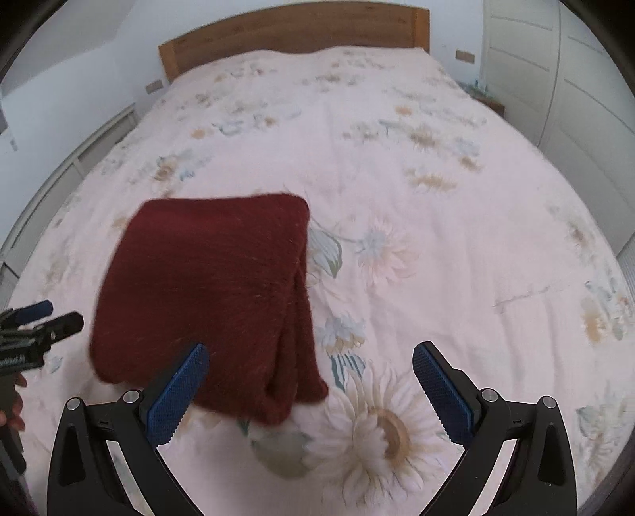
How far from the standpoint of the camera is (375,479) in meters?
0.15

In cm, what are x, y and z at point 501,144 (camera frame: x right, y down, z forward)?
(47.1, -31.9, 41.5)

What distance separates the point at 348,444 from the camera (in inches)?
6.63

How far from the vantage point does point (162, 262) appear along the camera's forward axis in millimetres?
194

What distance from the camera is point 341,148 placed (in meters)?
0.40

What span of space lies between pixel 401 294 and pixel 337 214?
0.436ft

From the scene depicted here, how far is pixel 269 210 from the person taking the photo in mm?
225

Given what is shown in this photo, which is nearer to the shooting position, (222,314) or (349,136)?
(222,314)

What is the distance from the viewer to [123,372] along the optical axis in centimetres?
15.5

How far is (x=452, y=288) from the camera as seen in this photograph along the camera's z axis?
0.23 meters

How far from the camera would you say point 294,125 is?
0.49 meters

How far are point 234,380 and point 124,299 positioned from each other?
14.5 centimetres

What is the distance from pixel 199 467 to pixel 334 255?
26.9 cm

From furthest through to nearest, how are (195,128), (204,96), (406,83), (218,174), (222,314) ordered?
(204,96), (406,83), (195,128), (218,174), (222,314)

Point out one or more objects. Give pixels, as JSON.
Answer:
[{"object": "headboard", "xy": [294, 36]}]

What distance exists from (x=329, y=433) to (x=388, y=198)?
0.29 metres

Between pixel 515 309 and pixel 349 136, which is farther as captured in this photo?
pixel 349 136

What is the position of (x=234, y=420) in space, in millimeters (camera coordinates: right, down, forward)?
(-72, 136, 187)
